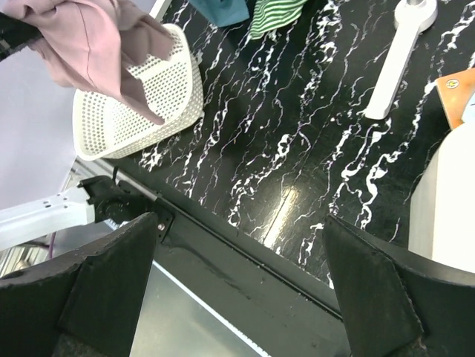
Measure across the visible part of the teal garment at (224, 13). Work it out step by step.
Physical span ~ 10.7 cm
Edges: (201, 13), (249, 13)
Apparent span = 249 - 201 = 48 px
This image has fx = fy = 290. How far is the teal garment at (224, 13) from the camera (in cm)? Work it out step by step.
Depth = focal length * physical span / apparent span = 290 * 10.7 / 48 = 64.6 cm
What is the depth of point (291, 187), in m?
0.528
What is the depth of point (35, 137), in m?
0.725
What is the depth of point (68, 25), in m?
0.383
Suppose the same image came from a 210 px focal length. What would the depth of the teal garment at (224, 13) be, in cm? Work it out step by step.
Depth = focal length * physical span / apparent span = 210 * 10.7 / 48 = 46.8 cm
